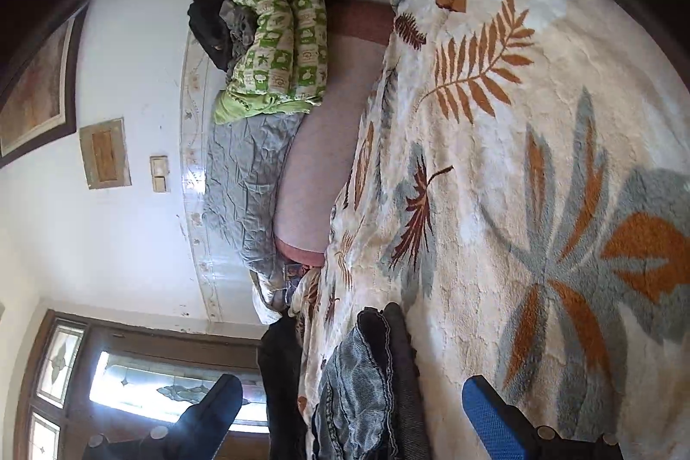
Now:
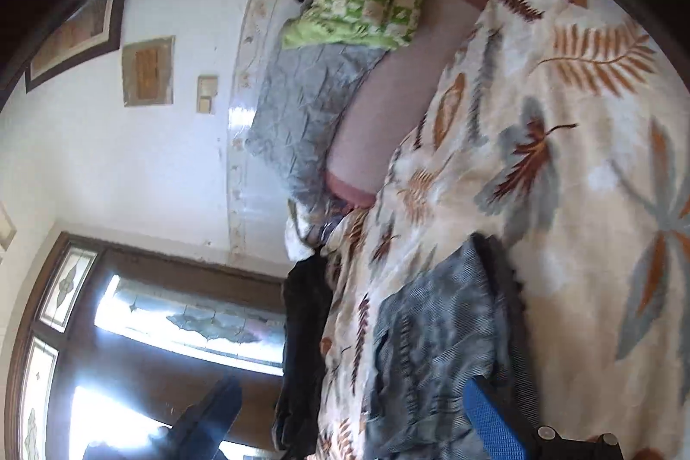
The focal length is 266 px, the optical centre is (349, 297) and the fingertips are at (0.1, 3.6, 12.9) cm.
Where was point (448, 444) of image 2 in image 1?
out of view
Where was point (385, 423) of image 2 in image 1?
out of view
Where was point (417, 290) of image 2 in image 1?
[332, 364]
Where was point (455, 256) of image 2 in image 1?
[354, 332]
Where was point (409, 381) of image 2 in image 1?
[335, 444]
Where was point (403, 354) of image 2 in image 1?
[328, 421]
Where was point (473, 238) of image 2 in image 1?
[361, 316]
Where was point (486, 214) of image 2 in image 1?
[388, 279]
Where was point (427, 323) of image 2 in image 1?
[340, 395]
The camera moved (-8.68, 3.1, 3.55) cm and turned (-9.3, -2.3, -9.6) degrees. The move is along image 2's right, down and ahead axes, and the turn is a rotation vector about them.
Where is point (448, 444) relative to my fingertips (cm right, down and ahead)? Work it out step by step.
Same point in image 1: out of view, so can't triangulate
Depth ≈ 18.0 cm
Right of the camera ≈ 8.0 cm
Down from the camera ≈ 11.8 cm
From the fingertips = (right, down, depth) - fingertips = (8.0, 11.8, 18.0) - (0.1, 3.6, 12.9) = (7.9, 8.2, 5.1) cm
Would the fingertips close on that exact spot? no
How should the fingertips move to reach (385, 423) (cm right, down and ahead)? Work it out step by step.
Same point in image 1: out of view, so can't triangulate
Depth ≈ 26.7 cm
Right of the camera ≈ 3.9 cm
Down from the camera ≈ 13.8 cm
From the fingertips = (right, down, depth) - fingertips = (3.9, 13.8, 26.7) - (0.1, 3.6, 12.9) = (3.8, 10.2, 13.8) cm
Would the fingertips close on that exact spot? no
